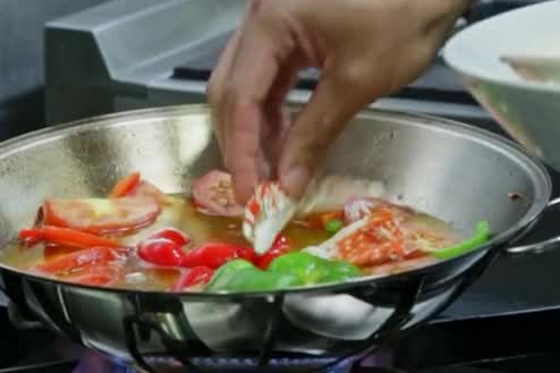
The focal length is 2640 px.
<question>How big is the seafood piece near (384, 236) along its longest side? [m]</question>
<answer>The longest visible dimension of the seafood piece near (384, 236) is 0.09 metres.</answer>
<question>How far is it from the red chili pepper near (65, 237) over to the sliced tomato near (102, 214)? [m]</question>
<answer>The 3D distance between the red chili pepper near (65, 237) and the sliced tomato near (102, 214) comes to 0.04 metres.</answer>
